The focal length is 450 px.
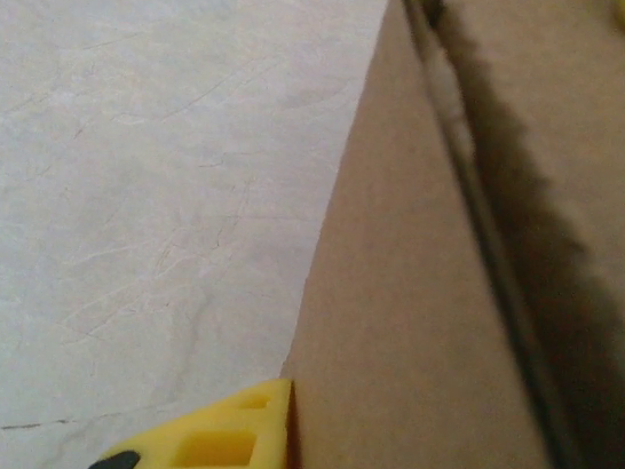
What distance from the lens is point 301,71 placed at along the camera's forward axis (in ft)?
0.859

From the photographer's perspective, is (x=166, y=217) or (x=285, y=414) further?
(x=166, y=217)

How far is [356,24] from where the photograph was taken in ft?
1.005

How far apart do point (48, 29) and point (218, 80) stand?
98 millimetres

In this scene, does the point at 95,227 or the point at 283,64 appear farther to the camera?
the point at 283,64

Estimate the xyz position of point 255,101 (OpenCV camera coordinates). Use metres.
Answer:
(-0.030, -0.071, 0.239)

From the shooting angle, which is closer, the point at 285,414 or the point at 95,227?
the point at 285,414

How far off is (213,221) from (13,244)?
2.91 inches

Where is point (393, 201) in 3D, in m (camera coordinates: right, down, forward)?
(0.010, -0.004, 0.054)

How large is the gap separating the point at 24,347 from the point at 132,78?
0.147 meters

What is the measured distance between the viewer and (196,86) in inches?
9.34

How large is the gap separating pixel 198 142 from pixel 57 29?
117 millimetres

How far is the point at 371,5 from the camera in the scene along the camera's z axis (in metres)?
0.328

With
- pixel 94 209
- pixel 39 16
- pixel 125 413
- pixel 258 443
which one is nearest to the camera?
pixel 258 443

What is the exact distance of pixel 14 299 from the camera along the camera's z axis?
153 mm

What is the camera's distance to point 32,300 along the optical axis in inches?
6.07

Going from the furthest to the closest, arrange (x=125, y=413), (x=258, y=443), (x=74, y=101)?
1. (x=74, y=101)
2. (x=125, y=413)
3. (x=258, y=443)

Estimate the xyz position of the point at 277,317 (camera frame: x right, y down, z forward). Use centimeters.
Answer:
(-1.3, 3.1, 16.7)

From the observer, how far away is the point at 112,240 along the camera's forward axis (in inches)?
6.83

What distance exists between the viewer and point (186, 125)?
0.218m

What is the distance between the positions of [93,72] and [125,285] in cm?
12.9

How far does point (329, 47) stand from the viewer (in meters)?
0.282

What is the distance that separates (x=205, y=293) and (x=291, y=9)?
222 mm
